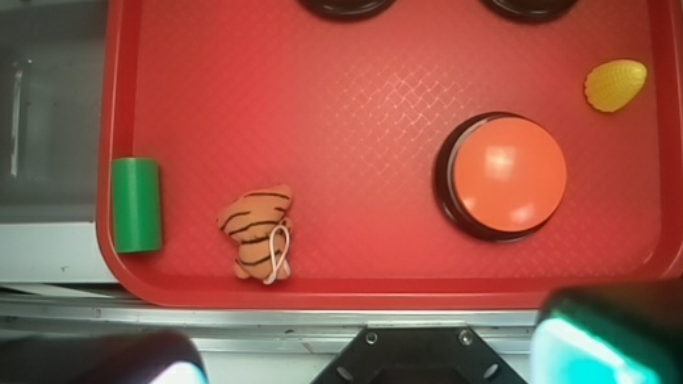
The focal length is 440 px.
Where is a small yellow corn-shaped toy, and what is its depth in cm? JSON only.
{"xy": [615, 86], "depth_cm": 27.5}
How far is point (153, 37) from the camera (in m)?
0.304
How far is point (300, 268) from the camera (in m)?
0.295
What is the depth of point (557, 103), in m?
0.301
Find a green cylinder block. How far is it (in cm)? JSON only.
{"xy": [138, 204], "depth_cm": 27.5}
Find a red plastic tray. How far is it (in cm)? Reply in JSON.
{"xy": [371, 49], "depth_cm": 30.5}
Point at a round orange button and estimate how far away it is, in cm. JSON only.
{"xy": [506, 172], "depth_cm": 26.1}
